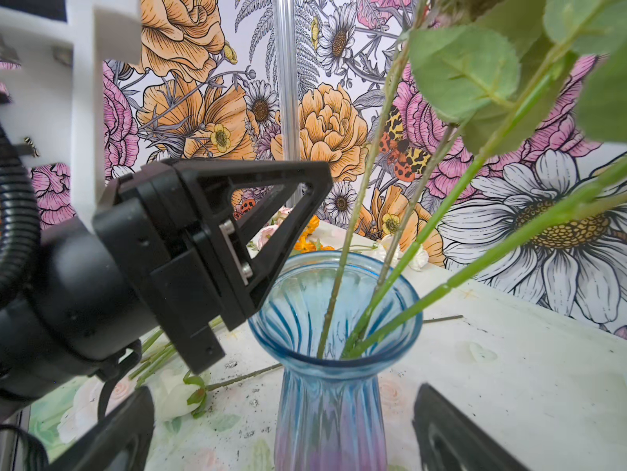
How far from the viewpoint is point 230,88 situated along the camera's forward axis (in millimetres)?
679

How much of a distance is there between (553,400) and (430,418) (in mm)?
381

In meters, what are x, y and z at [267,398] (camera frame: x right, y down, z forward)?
(-0.061, 0.200, 0.329)

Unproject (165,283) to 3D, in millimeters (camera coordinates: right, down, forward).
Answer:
(-46, 14, 76)

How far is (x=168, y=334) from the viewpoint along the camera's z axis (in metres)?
0.081

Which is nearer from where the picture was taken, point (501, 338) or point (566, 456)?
point (566, 456)

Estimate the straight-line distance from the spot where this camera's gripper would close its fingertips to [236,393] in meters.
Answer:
0.296

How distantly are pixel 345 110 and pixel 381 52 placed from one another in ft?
0.443

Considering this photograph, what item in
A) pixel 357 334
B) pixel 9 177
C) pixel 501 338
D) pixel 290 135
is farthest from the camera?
pixel 290 135

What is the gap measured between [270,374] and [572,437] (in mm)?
342

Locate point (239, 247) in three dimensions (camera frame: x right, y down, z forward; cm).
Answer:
(-3.2, 0.5, 10.8)

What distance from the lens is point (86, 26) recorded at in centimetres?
7.5

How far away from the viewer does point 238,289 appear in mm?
100

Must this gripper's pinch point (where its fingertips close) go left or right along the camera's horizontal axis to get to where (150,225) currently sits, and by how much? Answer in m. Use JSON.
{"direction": "left", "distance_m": 0.035}

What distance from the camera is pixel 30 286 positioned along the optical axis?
7.8cm

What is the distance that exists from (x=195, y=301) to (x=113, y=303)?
33 mm

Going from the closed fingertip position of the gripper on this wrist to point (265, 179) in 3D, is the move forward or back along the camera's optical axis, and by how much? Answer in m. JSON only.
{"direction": "forward", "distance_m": 0.021}

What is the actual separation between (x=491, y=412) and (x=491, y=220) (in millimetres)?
319

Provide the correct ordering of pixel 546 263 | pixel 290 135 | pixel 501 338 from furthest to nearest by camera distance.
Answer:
1. pixel 290 135
2. pixel 546 263
3. pixel 501 338

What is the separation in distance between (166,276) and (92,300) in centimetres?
3.6

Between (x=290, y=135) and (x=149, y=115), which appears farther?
(x=290, y=135)

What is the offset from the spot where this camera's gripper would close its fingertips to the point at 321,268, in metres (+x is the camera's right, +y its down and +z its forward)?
(0.017, -0.031, 0.110)

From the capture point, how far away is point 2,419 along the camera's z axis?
0.078 m

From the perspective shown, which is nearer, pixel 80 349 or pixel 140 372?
pixel 80 349

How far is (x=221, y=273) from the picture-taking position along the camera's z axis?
0.094 metres

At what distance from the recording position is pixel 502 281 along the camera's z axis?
1.785 ft

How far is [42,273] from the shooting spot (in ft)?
0.263
